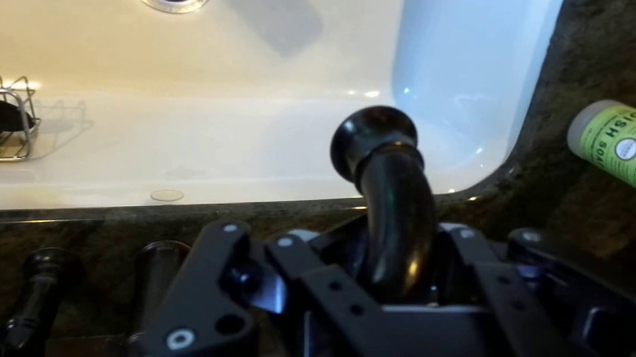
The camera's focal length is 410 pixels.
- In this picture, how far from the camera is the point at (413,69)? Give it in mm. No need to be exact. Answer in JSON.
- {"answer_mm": 562}
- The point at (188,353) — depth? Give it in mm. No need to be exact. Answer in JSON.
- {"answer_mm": 80}
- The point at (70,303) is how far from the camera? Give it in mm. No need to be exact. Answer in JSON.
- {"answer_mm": 397}
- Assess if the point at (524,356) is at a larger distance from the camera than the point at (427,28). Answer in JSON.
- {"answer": false}
